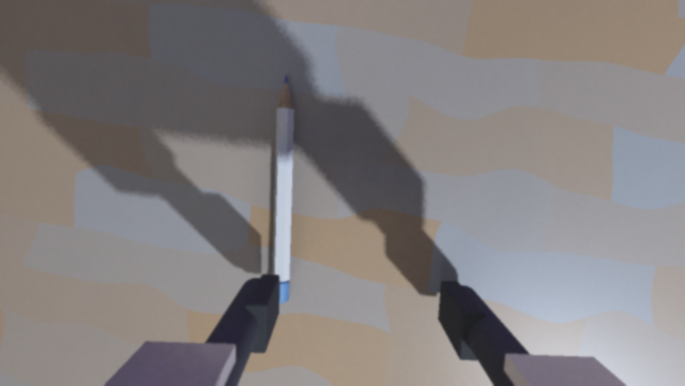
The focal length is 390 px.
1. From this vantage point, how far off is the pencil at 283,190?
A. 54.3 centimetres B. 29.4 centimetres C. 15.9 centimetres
C. 15.9 centimetres
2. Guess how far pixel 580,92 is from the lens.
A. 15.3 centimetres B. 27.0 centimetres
A. 15.3 centimetres
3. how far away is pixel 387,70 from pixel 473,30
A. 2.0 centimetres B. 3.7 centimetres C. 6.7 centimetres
B. 3.7 centimetres
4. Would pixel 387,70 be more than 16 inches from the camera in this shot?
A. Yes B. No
B. No
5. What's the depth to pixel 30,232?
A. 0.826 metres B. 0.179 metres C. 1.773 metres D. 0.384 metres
B. 0.179 metres
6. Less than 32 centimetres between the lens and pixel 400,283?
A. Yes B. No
A. Yes
